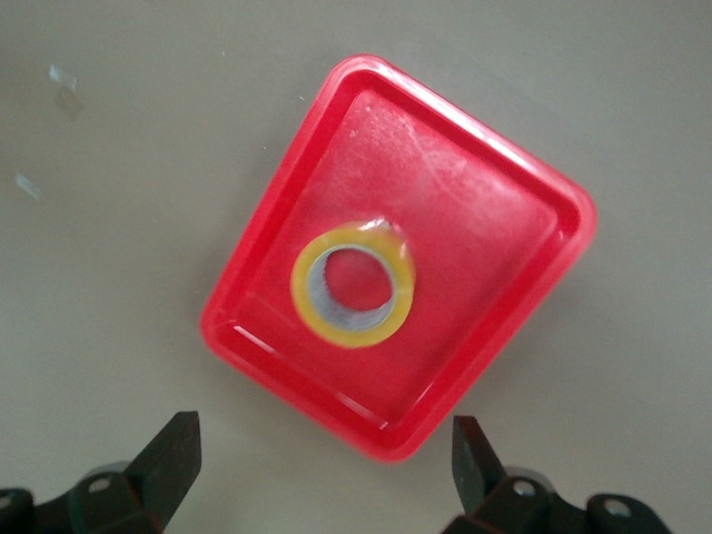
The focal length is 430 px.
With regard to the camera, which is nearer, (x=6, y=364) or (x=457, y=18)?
(x=457, y=18)

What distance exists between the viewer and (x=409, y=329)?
43.9cm

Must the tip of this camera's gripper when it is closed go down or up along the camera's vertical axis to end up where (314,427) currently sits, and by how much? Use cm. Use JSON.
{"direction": "down", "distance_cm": 12.2}

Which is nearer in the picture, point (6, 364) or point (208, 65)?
point (208, 65)

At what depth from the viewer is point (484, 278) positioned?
410 mm

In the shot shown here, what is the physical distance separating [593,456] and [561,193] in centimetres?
27.8

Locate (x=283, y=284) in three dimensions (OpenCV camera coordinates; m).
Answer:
(-0.079, 0.016, 0.452)

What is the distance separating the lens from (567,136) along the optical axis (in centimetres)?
36.8

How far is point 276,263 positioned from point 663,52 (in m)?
0.383

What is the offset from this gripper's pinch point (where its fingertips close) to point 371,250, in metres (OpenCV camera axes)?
(0.022, -0.076, 0.218)

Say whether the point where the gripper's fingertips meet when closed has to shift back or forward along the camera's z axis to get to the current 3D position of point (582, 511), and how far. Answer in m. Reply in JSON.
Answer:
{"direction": "back", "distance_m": 0.060}

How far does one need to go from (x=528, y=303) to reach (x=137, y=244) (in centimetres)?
41.2

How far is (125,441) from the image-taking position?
0.551m

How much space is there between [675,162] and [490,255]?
16.8 centimetres

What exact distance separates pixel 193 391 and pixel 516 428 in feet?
1.208

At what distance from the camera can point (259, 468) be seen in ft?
1.710

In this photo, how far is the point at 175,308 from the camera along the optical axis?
0.487 metres

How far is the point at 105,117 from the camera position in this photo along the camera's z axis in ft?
1.460

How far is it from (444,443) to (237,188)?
34.8 centimetres

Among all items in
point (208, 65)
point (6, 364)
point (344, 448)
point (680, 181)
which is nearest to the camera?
point (680, 181)

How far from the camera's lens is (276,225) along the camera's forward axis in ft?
1.400

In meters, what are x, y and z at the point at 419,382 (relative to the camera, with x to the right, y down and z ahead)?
(0.064, 0.119, 0.450)

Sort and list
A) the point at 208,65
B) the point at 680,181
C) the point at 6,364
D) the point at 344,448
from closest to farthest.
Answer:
1. the point at 680,181
2. the point at 208,65
3. the point at 344,448
4. the point at 6,364

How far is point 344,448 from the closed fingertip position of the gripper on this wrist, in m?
0.359

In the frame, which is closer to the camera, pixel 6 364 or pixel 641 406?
pixel 641 406

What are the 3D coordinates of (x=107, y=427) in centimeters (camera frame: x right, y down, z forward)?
(-32.5, 20.6, 55.1)

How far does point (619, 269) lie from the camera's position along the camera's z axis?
38.6 cm
